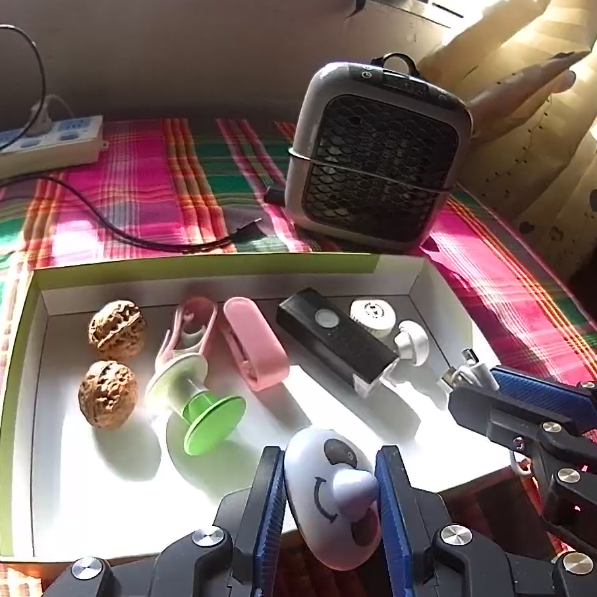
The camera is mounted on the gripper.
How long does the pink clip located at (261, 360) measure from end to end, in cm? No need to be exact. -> Roughly 5 cm
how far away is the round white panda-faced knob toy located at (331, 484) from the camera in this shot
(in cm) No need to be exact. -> Roughly 11 cm
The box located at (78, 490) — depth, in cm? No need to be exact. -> Roughly 14 cm
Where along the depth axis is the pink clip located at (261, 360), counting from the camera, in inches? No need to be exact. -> Roughly 7 in
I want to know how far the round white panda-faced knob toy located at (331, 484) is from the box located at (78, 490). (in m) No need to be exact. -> Roughly 0.11 m
